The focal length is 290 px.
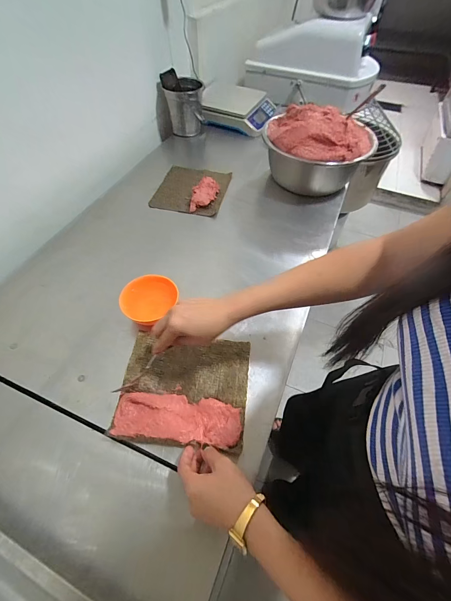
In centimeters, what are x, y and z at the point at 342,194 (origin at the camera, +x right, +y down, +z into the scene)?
(31.8, -28.9, 77.4)

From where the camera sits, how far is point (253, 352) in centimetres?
50.8

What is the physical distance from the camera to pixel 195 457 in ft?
1.303

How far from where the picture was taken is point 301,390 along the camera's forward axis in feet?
4.097

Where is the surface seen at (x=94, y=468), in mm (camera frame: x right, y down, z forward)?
(-187, 238, 404)

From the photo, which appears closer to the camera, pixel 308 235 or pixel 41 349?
pixel 41 349

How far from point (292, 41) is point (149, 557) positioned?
1.446 metres

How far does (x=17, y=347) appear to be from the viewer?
0.503 m

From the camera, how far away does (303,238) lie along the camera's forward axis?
2.231ft

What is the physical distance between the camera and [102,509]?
1.250ft

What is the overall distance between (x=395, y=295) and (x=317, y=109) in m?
0.668

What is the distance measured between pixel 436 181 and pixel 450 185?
90mm

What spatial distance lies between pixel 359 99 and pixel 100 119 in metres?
0.994

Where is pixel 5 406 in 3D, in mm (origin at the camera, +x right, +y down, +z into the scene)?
(-348, 168, 451)

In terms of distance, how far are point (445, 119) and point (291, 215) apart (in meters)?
2.188

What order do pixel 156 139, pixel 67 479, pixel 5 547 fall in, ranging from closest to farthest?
1. pixel 5 547
2. pixel 67 479
3. pixel 156 139

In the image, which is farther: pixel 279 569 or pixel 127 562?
pixel 127 562

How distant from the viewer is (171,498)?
0.386 meters

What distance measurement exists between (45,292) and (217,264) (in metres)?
0.360

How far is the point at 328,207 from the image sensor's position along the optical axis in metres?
0.750

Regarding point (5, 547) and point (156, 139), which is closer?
point (5, 547)

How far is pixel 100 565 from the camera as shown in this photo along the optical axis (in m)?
0.352

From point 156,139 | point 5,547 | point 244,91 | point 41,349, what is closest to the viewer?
point 5,547
